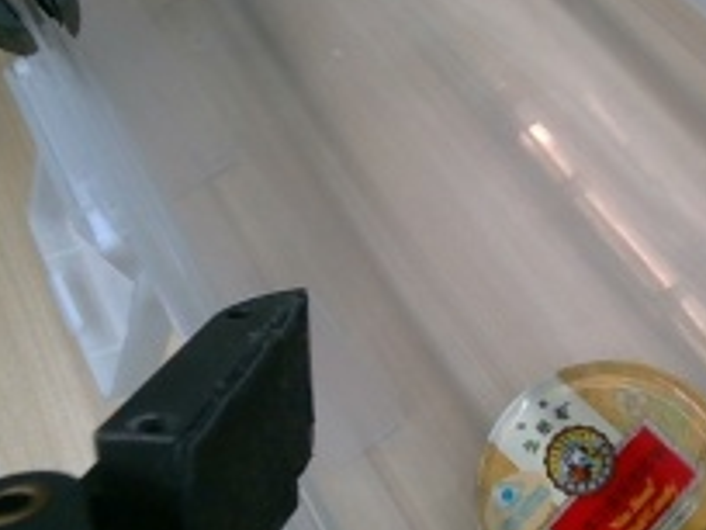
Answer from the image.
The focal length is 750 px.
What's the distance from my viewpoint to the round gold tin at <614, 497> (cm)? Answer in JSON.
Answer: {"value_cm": 17.7}
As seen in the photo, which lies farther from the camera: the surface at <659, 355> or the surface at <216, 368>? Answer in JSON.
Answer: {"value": "surface at <659, 355>"}
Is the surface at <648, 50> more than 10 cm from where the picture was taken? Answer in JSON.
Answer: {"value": true}
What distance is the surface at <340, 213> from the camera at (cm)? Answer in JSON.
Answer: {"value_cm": 27.2}
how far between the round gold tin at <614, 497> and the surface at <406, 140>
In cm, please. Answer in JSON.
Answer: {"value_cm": 15.2}
